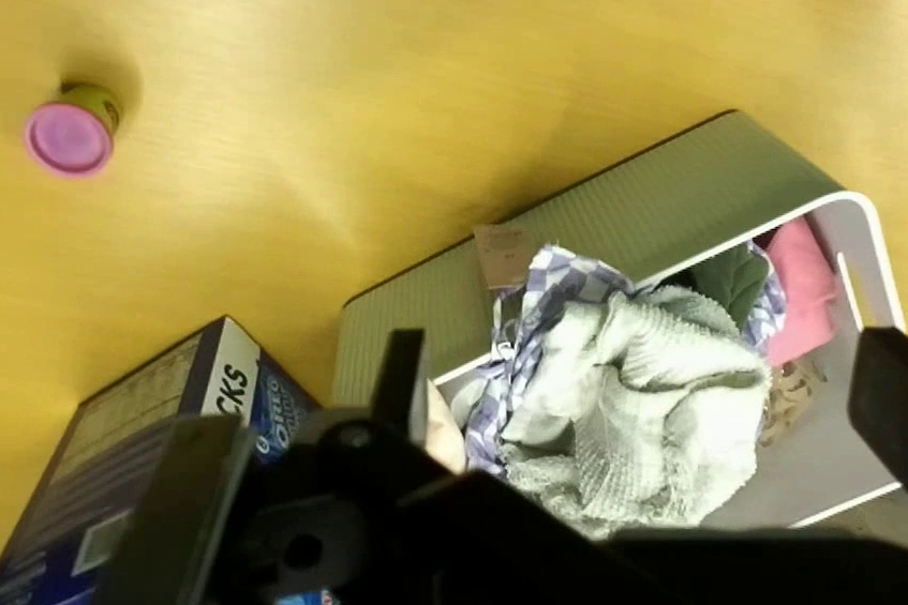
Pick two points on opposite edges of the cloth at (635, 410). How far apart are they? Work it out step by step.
True size ≈ 14.7 cm
Edge pixels: (536, 367), (755, 463)
Size in the image = √((755 - 536)² + (463 - 367)²) = 239 px
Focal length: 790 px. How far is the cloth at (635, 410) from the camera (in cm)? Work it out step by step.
Distance from the camera = focal length · true size / size in the image = 790 · 14.7 / 239 = 48.6 cm
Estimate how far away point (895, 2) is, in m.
0.570
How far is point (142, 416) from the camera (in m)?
0.581
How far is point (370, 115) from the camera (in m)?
0.560
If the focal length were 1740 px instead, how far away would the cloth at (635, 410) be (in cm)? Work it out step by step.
Distance from the camera = focal length · true size / size in the image = 1740 · 14.7 / 239 = 107.0 cm
